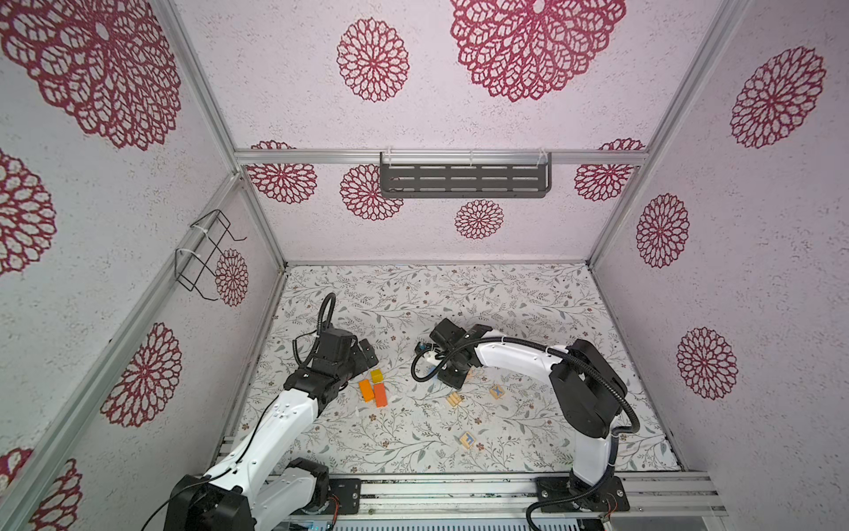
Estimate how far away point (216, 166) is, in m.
0.907
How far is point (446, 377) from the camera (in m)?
0.822
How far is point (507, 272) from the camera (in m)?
1.217
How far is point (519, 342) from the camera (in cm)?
60.5
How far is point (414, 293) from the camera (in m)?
1.147
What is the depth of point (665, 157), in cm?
92.3
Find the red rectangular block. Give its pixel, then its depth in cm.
(379, 389), 92.1 cm
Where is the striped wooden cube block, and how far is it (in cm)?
(453, 399), 89.3 cm
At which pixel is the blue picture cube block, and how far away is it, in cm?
(467, 439), 82.4 cm
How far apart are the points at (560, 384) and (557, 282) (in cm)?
76.7
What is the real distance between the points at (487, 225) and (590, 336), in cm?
49.8
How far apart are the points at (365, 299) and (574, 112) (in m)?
0.823
